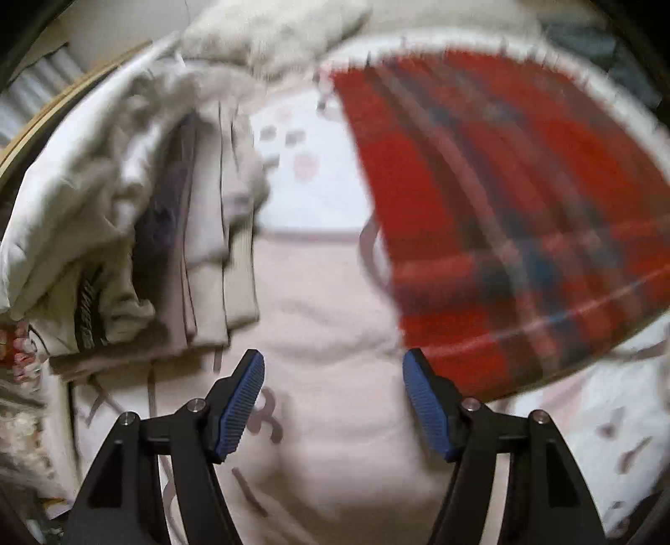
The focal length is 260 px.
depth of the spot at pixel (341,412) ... 13.4 centimetres
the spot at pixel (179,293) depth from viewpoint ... 15.1 centimetres
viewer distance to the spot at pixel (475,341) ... 13.1 centimetres
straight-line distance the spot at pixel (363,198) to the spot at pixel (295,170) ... 8.9 centimetres
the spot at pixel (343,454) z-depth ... 12.2 centimetres
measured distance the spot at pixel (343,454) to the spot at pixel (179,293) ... 14.2 centimetres
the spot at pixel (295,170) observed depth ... 24.4 centimetres
